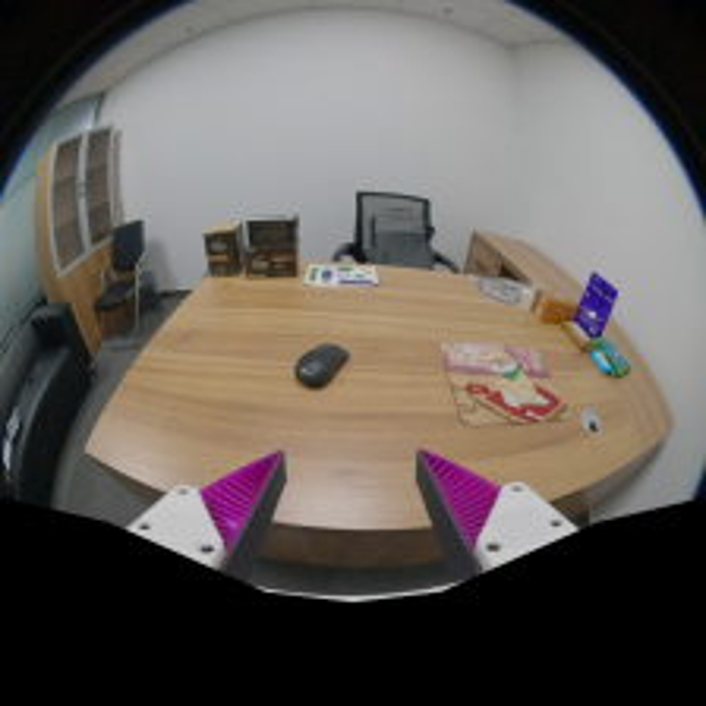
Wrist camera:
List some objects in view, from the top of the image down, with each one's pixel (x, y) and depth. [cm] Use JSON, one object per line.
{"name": "black mesh office chair", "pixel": [389, 228], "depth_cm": 130.5}
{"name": "brown cardboard box", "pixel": [225, 241], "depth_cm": 66.5}
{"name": "wooden side cabinet", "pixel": [483, 256], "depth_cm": 132.7}
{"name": "brown cardboard box", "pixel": [260, 263], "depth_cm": 70.0}
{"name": "orange box", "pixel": [549, 307], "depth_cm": 63.2}
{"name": "black computer mouse", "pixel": [316, 367], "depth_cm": 43.4}
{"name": "cartoon mouse pad", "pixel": [490, 382], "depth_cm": 46.3}

